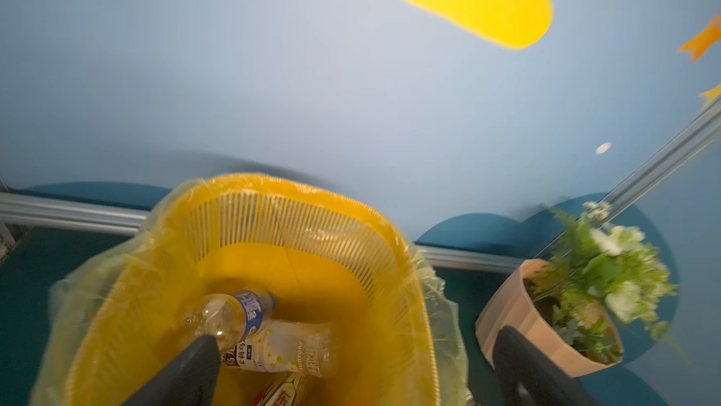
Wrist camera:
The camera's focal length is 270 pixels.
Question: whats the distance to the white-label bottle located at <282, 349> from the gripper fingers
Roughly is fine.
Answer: It's 28 centimetres.

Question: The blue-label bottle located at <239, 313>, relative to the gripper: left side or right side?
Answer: Left, I think.

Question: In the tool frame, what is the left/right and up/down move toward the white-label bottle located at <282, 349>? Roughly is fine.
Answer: It's 8 centimetres left and 22 centimetres down.

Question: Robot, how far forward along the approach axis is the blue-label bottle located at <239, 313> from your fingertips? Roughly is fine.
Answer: Roughly 15 centimetres ahead of the tips.

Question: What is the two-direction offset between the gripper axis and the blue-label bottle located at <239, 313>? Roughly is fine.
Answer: It's 12 centimetres left and 16 centimetres down.

